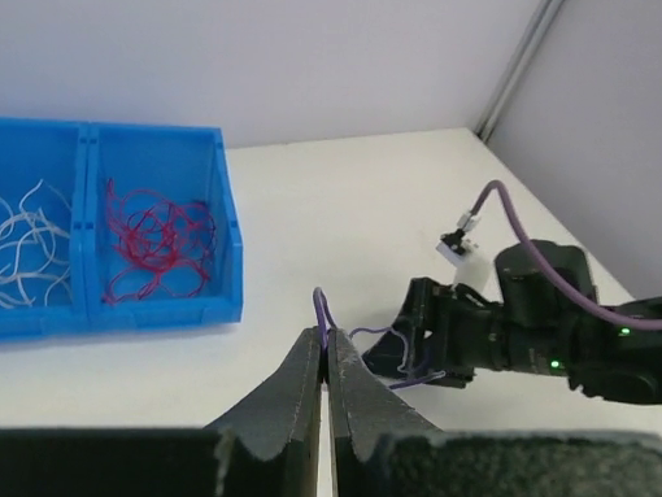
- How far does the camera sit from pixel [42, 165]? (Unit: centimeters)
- 60.6 cm
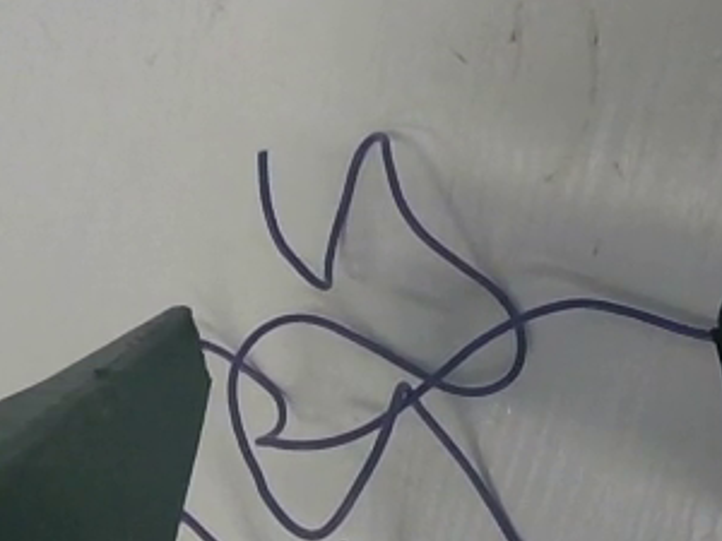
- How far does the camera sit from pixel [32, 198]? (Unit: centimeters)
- 26.5 cm
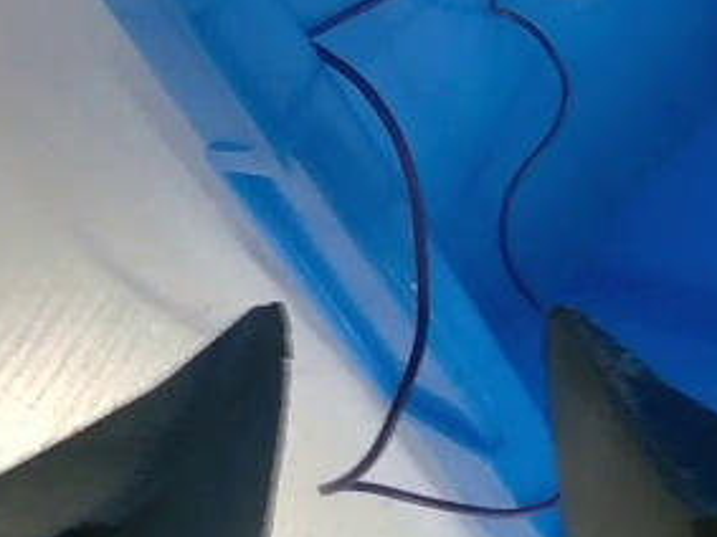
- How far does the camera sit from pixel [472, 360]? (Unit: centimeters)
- 18.8 cm
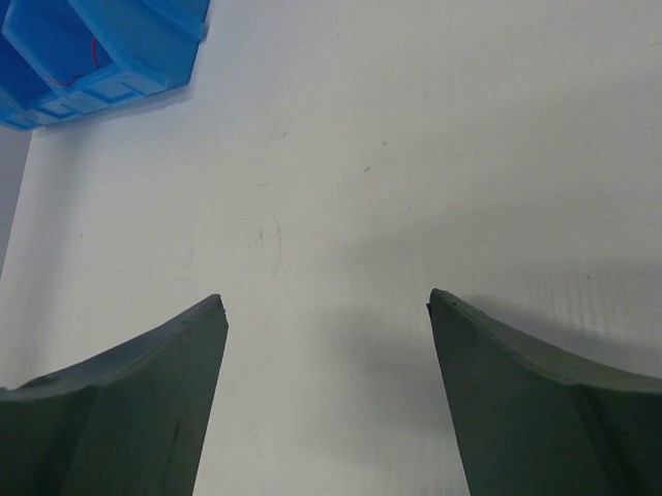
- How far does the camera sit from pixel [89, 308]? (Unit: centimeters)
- 40.6 cm
